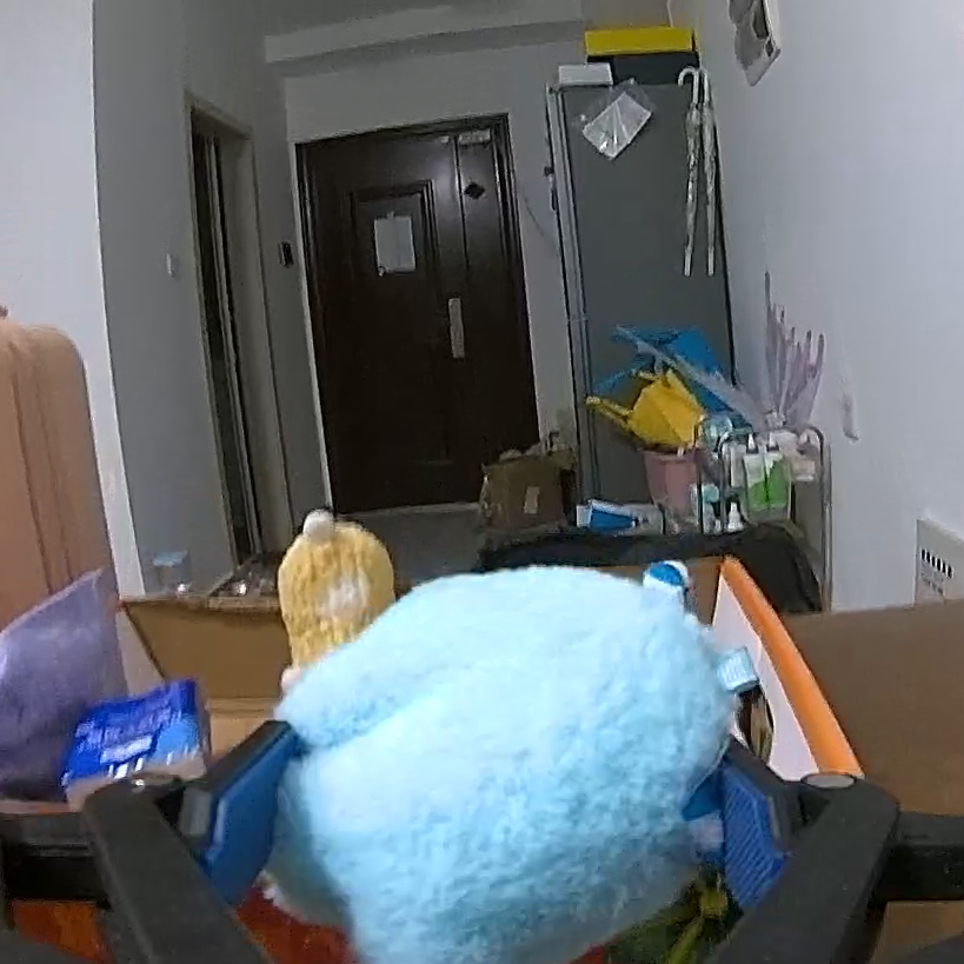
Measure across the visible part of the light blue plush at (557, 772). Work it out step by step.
True span ≈ 6.1 cm
Endpoints: (285, 772), (712, 772)
Span in pixels = 712 - 285 = 427 px
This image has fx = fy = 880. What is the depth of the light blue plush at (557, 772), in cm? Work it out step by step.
Depth = focal length × true span / span in pixels = 880 × 6.1 / 427 = 12.6 cm
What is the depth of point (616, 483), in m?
3.06
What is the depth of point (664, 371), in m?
2.64
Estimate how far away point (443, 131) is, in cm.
445.9
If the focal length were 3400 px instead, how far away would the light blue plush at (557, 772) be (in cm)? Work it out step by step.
Depth = focal length × true span / span in pixels = 3400 × 6.1 / 427 = 48.6 cm
